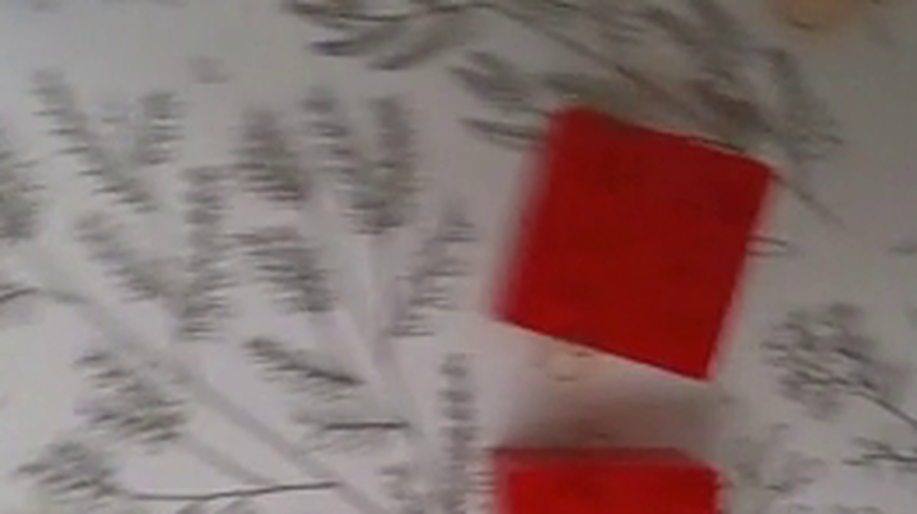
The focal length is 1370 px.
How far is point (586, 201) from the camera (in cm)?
18.7
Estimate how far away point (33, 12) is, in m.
0.202
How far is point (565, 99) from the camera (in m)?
0.206
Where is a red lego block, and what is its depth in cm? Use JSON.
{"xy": [642, 218], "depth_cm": 18.7}
